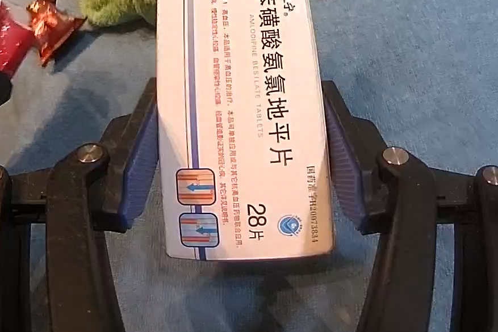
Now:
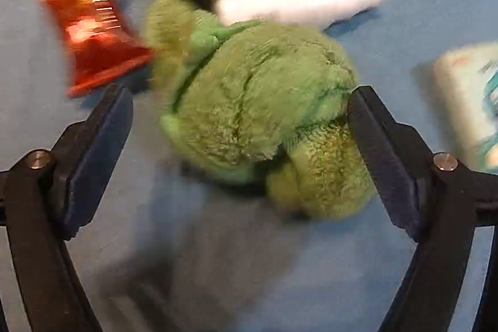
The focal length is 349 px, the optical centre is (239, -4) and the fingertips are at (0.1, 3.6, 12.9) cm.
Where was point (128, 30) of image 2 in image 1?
[65, 13]
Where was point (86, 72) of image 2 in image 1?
[47, 47]
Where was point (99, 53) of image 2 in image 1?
[52, 31]
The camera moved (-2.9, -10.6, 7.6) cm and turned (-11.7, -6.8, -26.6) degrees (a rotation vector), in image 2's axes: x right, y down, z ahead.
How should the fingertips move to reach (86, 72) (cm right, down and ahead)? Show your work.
Same point in image 1: (47, 47)
Lens distortion: too large to triangulate
Estimated depth ≈ 15.3 cm
Right of the camera ≈ -7.3 cm
Down from the camera ≈ 3.7 cm
Offset = (right, down, depth) − fingertips = (-7.3, 3.7, 15.3) − (0.1, 3.6, 12.9) = (-7.4, 0.1, 2.4) cm
Between the fingers? no
